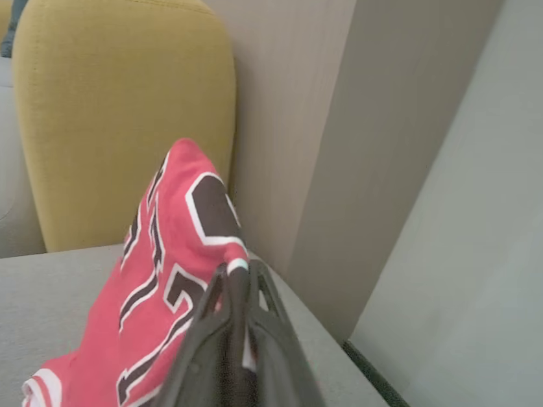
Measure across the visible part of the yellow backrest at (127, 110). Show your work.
Actual size ≈ 29.3 cm
Edge pixels: (19, 121), (234, 100)
Apparent size = √((234 - 19)² + (121 - 100)²) = 216 px
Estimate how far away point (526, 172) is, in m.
0.379
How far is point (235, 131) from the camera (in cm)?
53.9
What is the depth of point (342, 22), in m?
0.321
